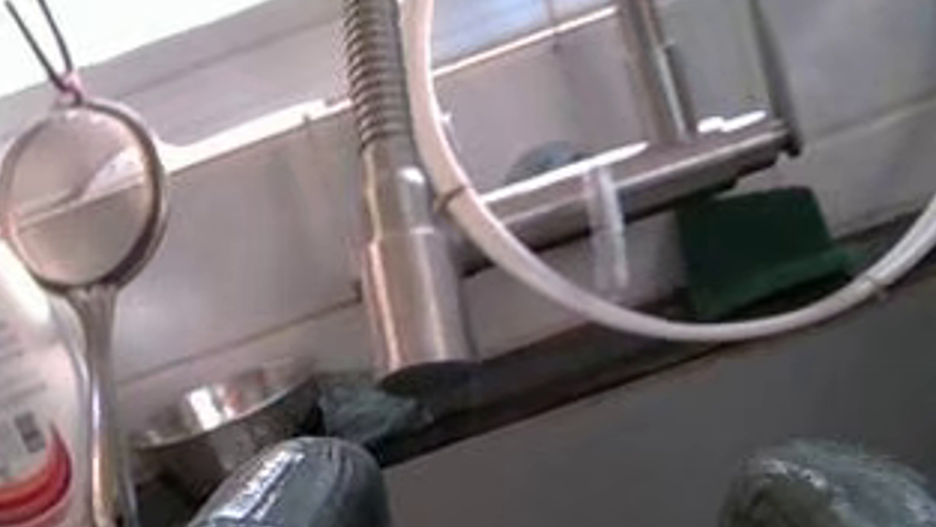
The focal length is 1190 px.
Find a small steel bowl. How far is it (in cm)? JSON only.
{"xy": [219, 423], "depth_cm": 48.7}
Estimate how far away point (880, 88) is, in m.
0.519
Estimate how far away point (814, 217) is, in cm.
51.3
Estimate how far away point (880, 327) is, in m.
0.483
